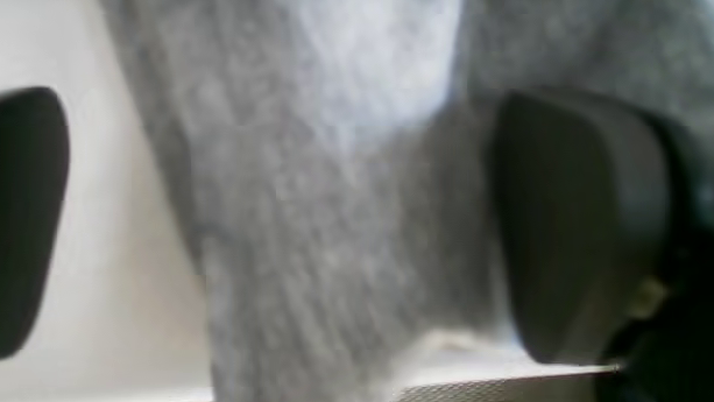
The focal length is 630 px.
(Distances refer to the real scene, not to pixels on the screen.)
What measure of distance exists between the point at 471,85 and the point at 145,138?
59 mm

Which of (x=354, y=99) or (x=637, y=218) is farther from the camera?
(x=354, y=99)

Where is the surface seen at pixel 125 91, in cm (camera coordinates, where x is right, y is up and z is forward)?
(-4.4, 2.1, 11.4)

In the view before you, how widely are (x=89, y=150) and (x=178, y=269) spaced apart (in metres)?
0.028

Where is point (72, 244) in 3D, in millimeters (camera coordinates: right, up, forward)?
(-54, -8, 115)

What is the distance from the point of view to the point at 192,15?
4.27 inches

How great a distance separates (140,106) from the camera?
114mm

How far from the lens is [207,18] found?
108 millimetres

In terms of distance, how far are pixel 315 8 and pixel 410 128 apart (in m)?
0.026

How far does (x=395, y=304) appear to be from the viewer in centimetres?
11.0

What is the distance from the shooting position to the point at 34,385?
0.384 feet

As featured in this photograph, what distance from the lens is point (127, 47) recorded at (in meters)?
0.113

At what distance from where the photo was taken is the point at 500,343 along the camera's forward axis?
116 millimetres

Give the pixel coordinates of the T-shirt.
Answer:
(329, 219)

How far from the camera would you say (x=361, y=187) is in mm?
104

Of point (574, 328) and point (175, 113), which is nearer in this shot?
point (574, 328)

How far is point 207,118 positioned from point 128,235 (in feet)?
0.095
